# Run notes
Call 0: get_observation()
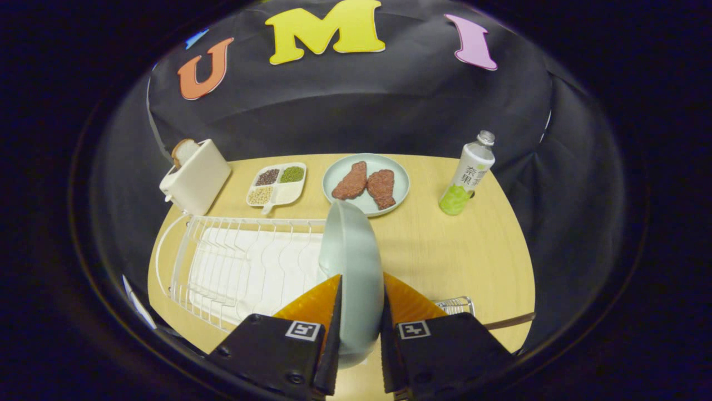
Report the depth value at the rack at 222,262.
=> 29.2 centimetres
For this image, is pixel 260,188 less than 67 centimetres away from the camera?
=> yes
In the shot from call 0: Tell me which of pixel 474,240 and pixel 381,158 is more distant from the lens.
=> pixel 381,158
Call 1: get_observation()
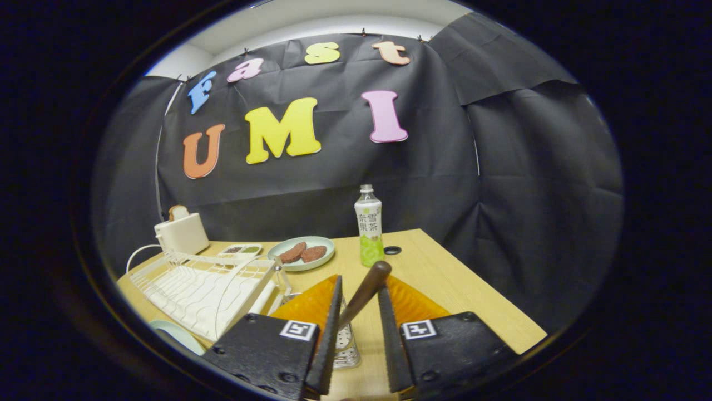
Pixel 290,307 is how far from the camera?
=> 8.5 centimetres
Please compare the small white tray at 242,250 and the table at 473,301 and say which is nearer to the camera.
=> the table
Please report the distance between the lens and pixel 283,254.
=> 47.7 centimetres
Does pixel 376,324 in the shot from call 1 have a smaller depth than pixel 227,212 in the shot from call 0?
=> yes
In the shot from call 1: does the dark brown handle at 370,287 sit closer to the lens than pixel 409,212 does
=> yes
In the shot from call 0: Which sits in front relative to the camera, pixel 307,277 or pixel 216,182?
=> pixel 307,277
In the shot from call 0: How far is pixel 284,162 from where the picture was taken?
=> 53.8 centimetres
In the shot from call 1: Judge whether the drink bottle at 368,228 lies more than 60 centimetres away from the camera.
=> no
